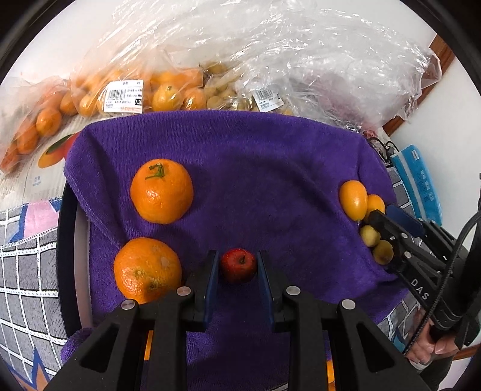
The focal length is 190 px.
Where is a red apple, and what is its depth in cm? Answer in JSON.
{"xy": [239, 265], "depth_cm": 10.8}
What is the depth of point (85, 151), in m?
0.101
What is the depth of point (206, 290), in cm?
7.9
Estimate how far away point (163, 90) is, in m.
0.146
